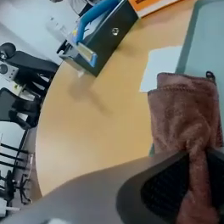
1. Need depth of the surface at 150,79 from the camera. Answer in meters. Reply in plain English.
The distance between the lens and the surface at 150,79 is 0.193 meters.
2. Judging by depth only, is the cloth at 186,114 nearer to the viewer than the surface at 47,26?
Yes
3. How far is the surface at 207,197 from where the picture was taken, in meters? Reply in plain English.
The camera sees the surface at 207,197 at a depth of 0.097 meters.
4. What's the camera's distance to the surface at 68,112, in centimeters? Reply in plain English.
In this image, the depth of the surface at 68,112 is roughly 36.0 centimeters.
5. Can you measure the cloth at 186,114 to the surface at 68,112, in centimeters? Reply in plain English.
The distance separating the cloth at 186,114 and the surface at 68,112 is roughly 31.3 centimeters.
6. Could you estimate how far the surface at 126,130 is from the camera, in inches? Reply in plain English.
The surface at 126,130 lies at roughly 7.7 inches from the camera.
